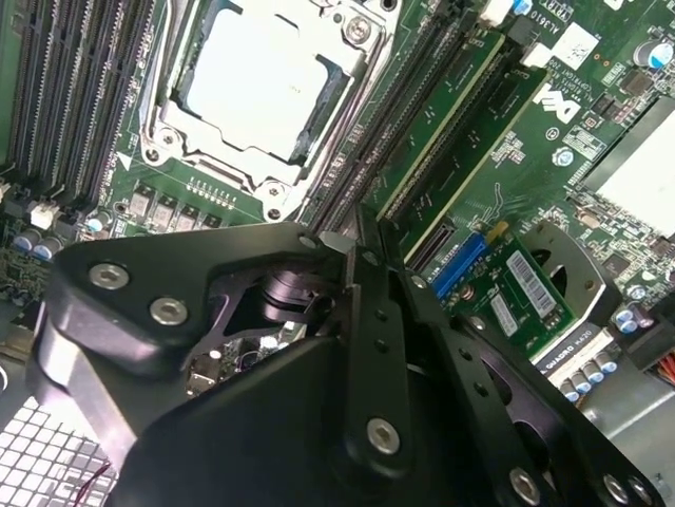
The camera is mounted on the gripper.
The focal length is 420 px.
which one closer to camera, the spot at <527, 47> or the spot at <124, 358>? The spot at <124, 358>.
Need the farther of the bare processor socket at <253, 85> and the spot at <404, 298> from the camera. The bare processor socket at <253, 85>.
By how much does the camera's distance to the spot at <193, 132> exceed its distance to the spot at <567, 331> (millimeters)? 32 mm.
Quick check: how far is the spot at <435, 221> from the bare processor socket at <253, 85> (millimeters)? 83 mm.
